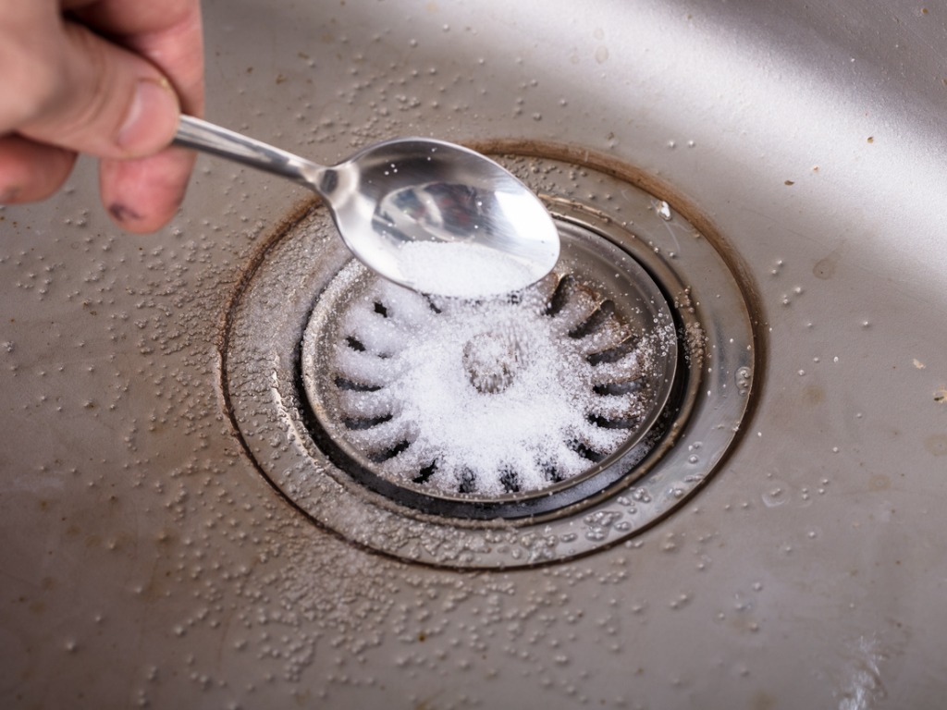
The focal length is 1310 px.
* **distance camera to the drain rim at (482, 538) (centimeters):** 26.5
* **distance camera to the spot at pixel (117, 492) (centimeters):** 27.0
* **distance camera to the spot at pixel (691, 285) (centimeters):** 29.3
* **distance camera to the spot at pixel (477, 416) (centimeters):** 28.5
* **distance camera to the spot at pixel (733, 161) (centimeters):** 31.4
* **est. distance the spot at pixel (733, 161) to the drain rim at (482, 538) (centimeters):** 11.4
